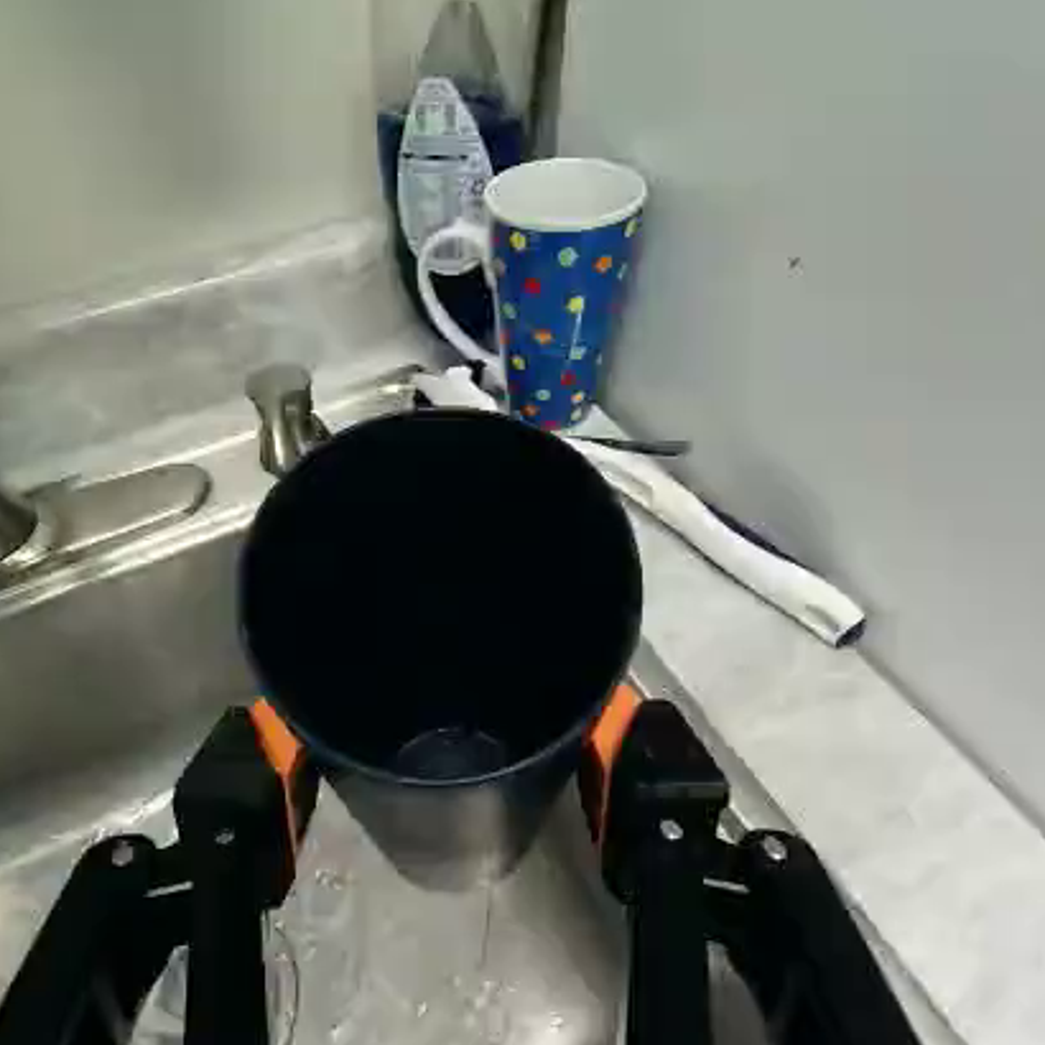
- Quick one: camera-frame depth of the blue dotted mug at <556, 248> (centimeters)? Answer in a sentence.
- In camera coordinates, the blue dotted mug at <556, 248> has a depth of 32.0 centimeters.
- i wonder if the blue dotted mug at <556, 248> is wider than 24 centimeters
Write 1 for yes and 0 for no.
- 0
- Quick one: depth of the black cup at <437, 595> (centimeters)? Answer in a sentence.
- The depth of the black cup at <437, 595> is 18.4 centimeters.
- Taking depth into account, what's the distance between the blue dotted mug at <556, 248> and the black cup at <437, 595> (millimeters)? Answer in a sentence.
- A straight line from the blue dotted mug at <556, 248> to the black cup at <437, 595> would be 232 millimeters long.
